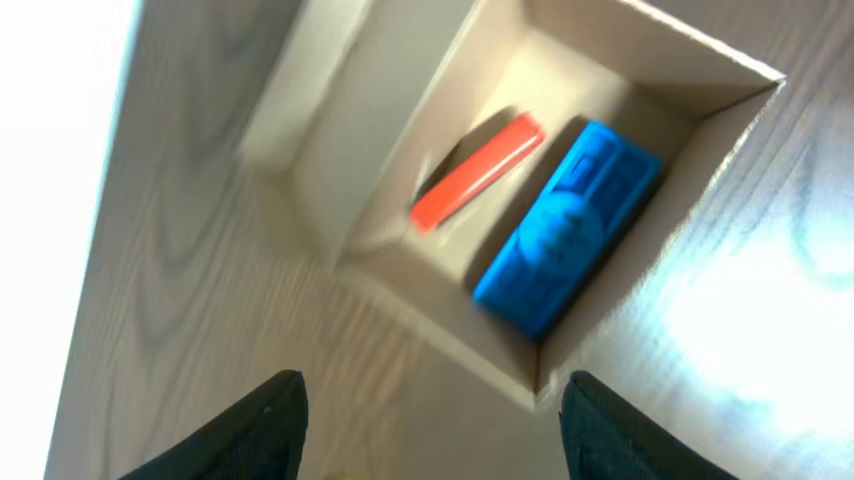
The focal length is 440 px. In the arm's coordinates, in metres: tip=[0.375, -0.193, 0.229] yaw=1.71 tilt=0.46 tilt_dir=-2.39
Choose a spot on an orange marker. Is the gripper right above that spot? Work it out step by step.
Orange marker: pixel (521, 138)
Going straight down, the gripper lands at: (513, 266)
Error right in the image ≈ 0.004 m
Error up in the image ≈ 0.085 m
Image right, in the arm's axes = (cos(yaw), sin(yaw)) = (cos(1.71), sin(1.71)) = (-0.139, 0.990)
Image up, in the arm's axes = (-sin(yaw), cos(yaw)) = (-0.990, -0.139)
Move = error right × image right + error up × image up = 0.004 × (-0.139, 0.990) + 0.085 × (-0.990, -0.139) = (-0.085, -0.008) m
Target = tip + move = (0.375, -0.193) + (-0.085, -0.008) = (0.290, -0.201) m
Distance to move = √((-0.085)² + (-0.008)²) = 0.085 m
Lined up (within 0.02 m)? 0.085 ≥ 0.02, so no
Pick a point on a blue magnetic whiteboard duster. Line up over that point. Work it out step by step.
Blue magnetic whiteboard duster: pixel (601, 182)
Going straight down, the gripper lands at: (513, 266)
Error right in the image ≈ 0.054 m
Error up in the image ≈ 0.057 m
Image right, in the arm's axes = (cos(yaw), sin(yaw)) = (cos(1.71), sin(1.71)) = (-0.139, 0.990)
Image up, in the arm's axes = (-sin(yaw), cos(yaw)) = (-0.990, -0.139)
Move = error right × image right + error up × image up = 0.054 × (-0.139, 0.990) + 0.057 × (-0.990, -0.139) = (-0.064, 0.046) m
Target = tip + move = (0.375, -0.193) + (-0.064, 0.046) = (0.311, -0.147) m
Distance to move = √((-0.064)² + 0.046²) = 0.079 m
Lined up to begin with (within 0.02 m)? 0.079 ≥ 0.02, so no
